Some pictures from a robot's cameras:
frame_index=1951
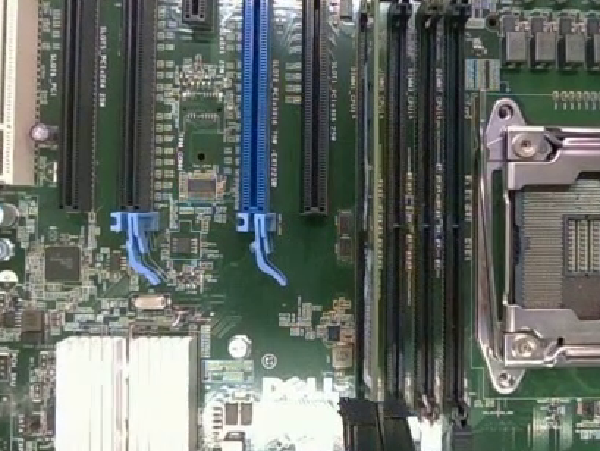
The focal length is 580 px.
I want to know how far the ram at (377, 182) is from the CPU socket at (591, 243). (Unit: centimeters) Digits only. 7.9
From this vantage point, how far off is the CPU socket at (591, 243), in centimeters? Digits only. 19.7
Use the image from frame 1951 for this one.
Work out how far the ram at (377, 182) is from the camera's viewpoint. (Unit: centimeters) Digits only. 20.0
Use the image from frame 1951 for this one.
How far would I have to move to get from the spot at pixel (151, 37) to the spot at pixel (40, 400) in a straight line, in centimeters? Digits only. 13.3
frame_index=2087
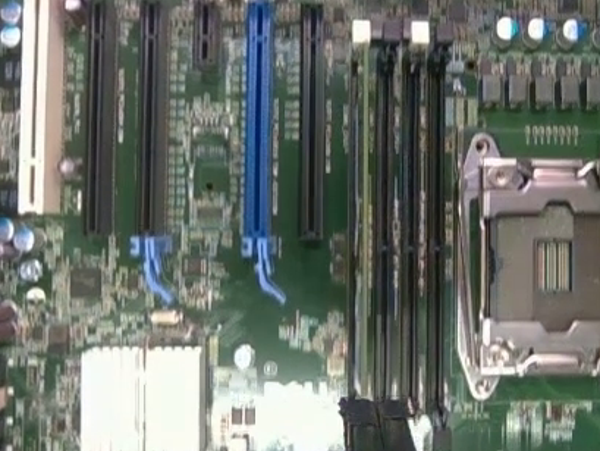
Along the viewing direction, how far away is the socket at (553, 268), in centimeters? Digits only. 22.2
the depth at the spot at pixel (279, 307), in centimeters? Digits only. 23.0
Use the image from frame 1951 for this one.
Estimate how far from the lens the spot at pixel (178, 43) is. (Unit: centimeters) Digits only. 20.6
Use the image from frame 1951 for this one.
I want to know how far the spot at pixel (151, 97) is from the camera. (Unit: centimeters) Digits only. 20.7
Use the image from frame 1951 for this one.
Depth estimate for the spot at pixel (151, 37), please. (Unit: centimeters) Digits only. 20.6
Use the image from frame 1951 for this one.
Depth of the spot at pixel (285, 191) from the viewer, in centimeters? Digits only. 20.5
